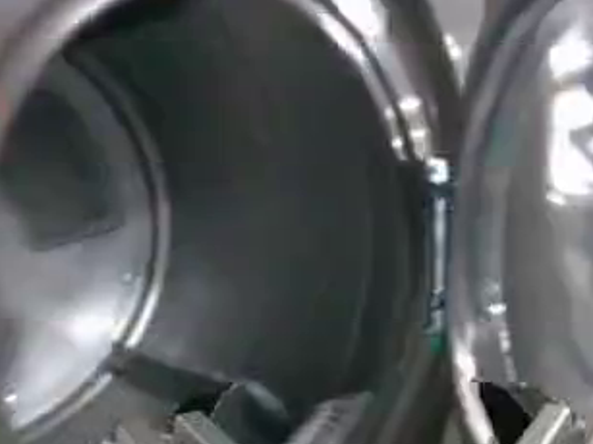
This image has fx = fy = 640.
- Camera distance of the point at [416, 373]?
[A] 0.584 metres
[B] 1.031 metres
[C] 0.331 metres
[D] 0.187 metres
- A
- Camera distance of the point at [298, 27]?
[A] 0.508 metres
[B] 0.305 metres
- A
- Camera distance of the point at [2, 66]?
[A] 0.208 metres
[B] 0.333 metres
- B
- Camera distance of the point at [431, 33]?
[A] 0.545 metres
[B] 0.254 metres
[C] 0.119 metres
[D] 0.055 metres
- A
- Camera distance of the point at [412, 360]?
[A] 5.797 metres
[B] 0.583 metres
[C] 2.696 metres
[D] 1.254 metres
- B
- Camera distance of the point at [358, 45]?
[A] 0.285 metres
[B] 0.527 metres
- B
